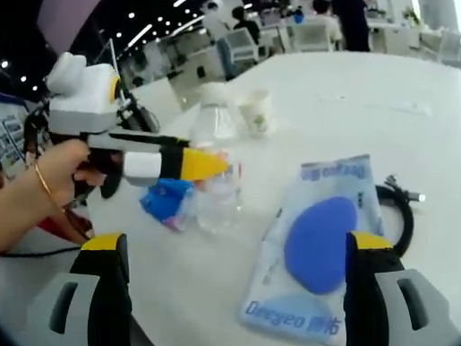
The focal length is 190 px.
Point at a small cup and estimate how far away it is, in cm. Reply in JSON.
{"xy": [255, 108], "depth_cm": 34.1}
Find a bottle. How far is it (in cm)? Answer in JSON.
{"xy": [214, 132], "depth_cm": 18.0}
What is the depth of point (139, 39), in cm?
396.9
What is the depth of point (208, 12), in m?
2.77
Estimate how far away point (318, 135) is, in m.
0.33
